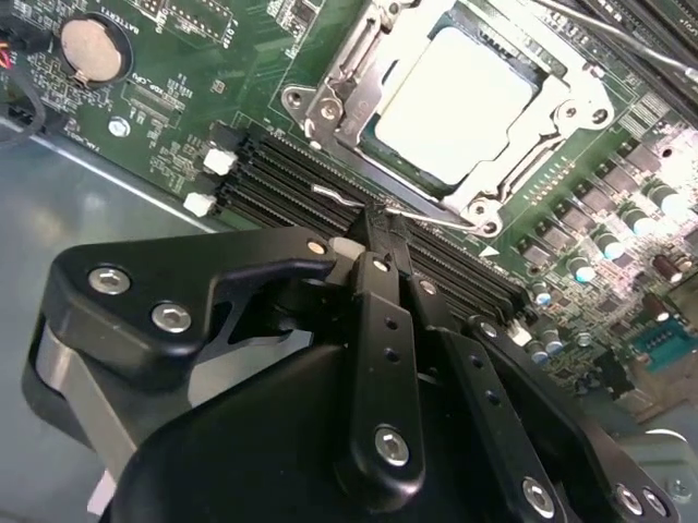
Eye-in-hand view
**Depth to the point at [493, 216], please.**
It's about 17.6 cm away.

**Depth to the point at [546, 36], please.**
It's about 13.8 cm away.

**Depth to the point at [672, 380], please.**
It's about 19.8 cm away.

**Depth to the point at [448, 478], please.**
It's about 6.9 cm away.

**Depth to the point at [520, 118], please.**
It's about 14.8 cm away.

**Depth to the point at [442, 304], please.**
It's about 12.1 cm away.

